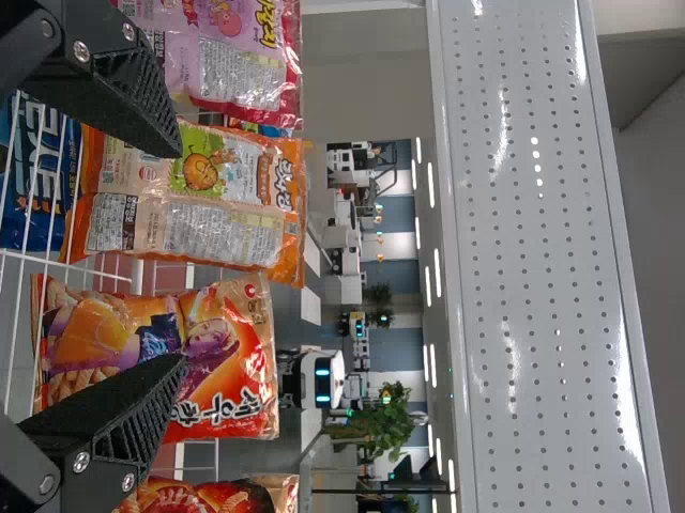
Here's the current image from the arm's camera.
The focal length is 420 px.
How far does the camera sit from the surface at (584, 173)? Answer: Approximately 17.2 in.
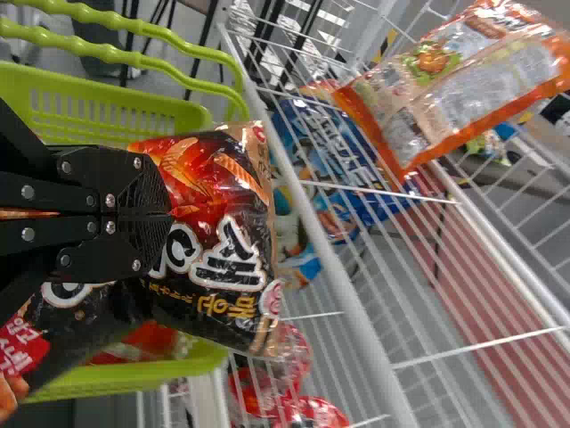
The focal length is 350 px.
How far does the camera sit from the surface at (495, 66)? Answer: Approximately 14.1 in.
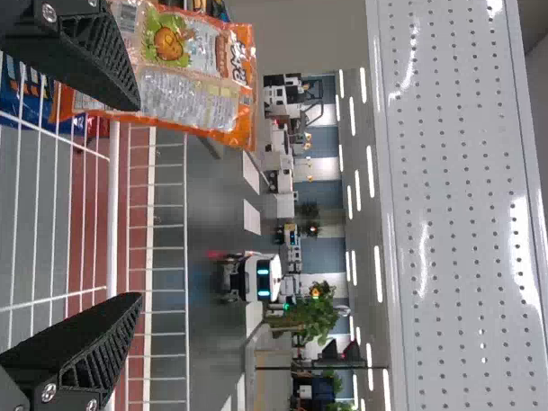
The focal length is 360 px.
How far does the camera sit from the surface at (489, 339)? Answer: Approximately 15.7 in.
